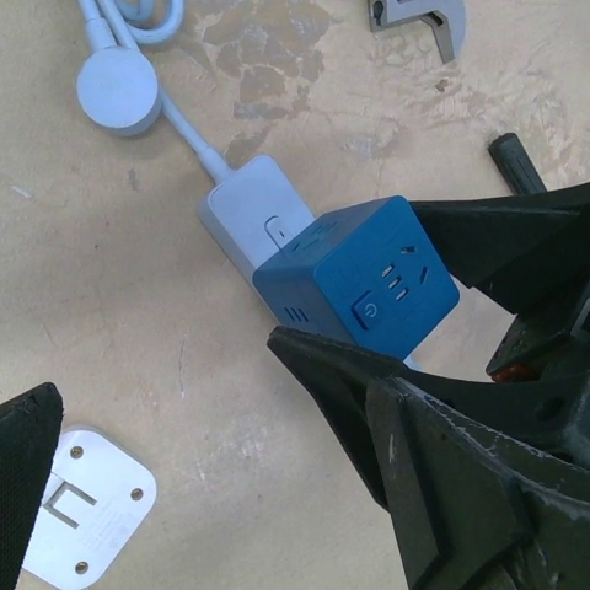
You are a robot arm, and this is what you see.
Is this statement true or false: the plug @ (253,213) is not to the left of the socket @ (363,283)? False
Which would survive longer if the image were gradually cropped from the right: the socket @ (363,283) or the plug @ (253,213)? The plug
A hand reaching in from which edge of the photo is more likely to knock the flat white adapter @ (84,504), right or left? Left
